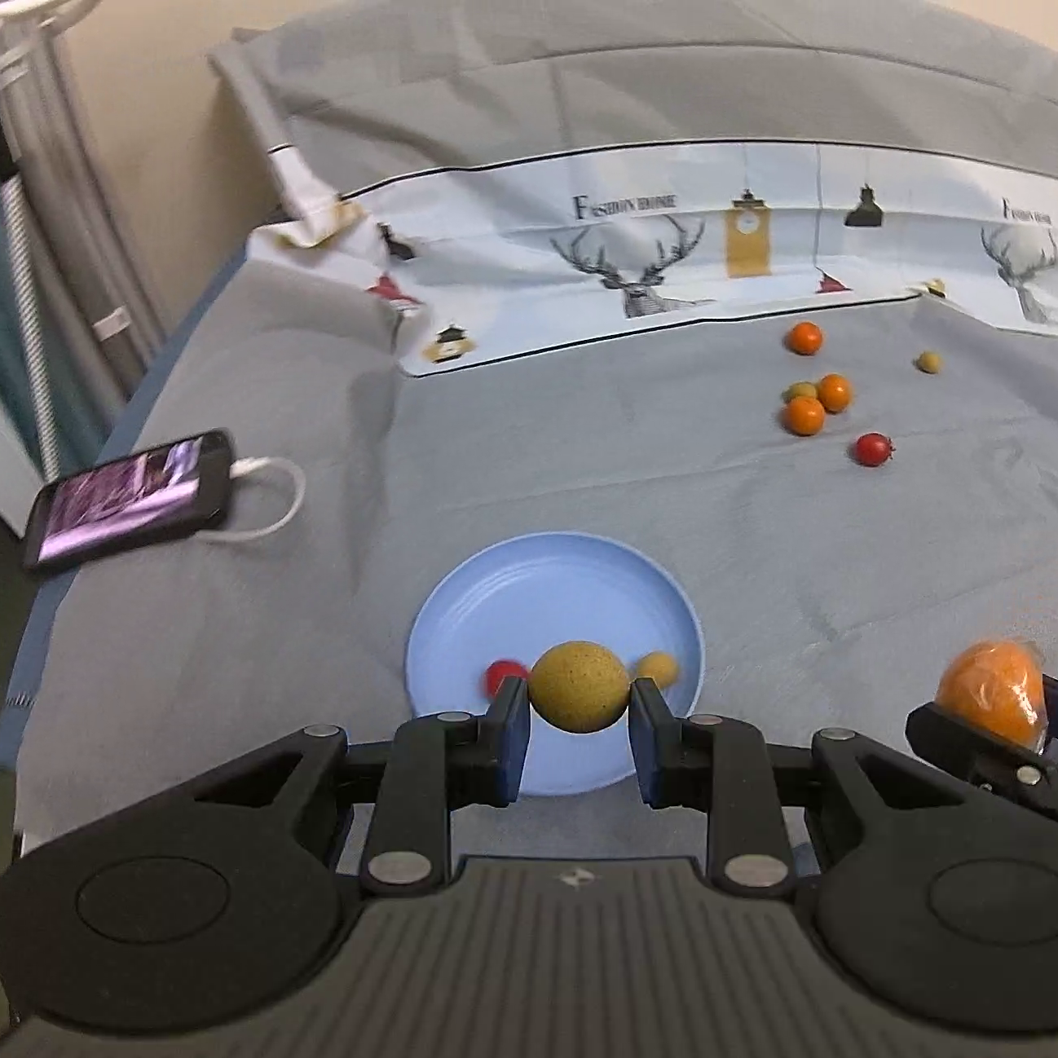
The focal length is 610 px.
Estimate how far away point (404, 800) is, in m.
0.07
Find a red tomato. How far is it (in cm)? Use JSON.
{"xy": [873, 450], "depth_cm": 51.7}
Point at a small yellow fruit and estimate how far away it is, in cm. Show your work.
Pixel: (579, 685)
Opposite edges: (578, 641), (578, 732)
Size in pixels = 732 - 641 = 91 px
Actual size ~ 2.2 cm
Depth = focal length * actual size / size in pixels = 610 * 2.2 / 91 = 14.7 cm
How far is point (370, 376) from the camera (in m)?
0.50
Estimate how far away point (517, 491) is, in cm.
52.3
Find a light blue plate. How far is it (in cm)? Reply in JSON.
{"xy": [528, 593], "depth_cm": 44.7}
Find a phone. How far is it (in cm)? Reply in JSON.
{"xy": [171, 491], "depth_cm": 30.4}
